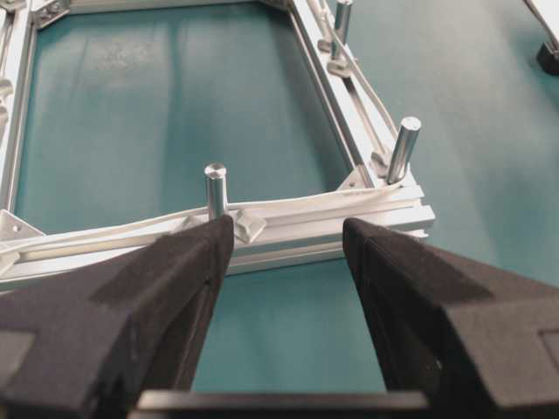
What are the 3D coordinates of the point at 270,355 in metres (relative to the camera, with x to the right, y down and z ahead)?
(0.000, 0.087, 0.322)

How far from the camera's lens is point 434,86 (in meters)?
0.500

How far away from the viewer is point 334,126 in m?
0.448

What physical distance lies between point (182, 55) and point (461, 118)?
257 mm

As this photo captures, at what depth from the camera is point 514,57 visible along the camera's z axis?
53.7 cm

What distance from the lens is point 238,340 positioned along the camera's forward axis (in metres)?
0.328

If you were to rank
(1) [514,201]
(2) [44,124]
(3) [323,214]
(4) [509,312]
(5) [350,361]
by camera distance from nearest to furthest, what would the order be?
1. (4) [509,312]
2. (5) [350,361]
3. (3) [323,214]
4. (1) [514,201]
5. (2) [44,124]

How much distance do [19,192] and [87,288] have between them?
345 millimetres

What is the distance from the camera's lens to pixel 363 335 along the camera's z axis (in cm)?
33.2

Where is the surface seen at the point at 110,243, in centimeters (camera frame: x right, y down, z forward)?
(-9.8, 2.3, 34.0)

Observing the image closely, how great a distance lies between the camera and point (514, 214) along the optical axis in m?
0.402

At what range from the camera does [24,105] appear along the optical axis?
17.69 inches

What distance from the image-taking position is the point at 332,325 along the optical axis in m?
0.337

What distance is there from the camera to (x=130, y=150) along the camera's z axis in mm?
430

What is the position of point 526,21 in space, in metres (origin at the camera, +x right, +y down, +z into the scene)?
(0.269, -0.195, 0.582)

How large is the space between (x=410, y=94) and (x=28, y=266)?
0.341 meters

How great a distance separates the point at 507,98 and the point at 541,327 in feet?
1.534

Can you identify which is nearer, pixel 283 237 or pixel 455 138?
pixel 283 237

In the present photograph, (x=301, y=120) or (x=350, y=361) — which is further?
(x=301, y=120)

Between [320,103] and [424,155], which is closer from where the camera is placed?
[424,155]

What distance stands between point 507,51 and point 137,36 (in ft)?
1.182

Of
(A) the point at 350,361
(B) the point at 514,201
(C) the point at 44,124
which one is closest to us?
(A) the point at 350,361

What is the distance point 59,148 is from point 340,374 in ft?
0.888
